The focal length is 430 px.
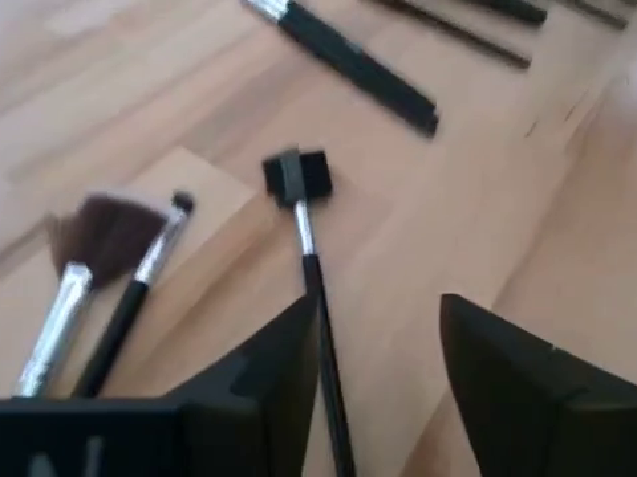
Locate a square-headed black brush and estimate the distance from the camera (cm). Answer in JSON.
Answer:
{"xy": [297, 175], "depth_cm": 16.2}

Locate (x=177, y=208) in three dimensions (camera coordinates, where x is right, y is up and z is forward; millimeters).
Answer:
(-51, 11, 160)

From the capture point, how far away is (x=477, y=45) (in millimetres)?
216

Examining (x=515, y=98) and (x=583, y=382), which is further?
(x=515, y=98)

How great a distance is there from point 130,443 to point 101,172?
15.6 centimetres

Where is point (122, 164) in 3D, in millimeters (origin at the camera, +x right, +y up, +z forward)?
(-76, 29, 172)

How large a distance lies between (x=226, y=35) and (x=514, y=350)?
0.678 feet

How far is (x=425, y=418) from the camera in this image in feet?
0.396

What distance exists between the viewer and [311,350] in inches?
3.55

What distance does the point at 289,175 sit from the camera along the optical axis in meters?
0.162

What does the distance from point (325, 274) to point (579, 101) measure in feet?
0.493

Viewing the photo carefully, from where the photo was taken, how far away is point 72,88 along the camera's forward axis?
19.6cm

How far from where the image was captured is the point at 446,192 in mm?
164

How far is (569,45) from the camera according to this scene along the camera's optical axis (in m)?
0.217

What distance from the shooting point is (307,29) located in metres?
0.215

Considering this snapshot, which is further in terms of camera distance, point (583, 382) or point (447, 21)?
point (447, 21)

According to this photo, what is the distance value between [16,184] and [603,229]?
22.1cm

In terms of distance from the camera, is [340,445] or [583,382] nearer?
[583,382]
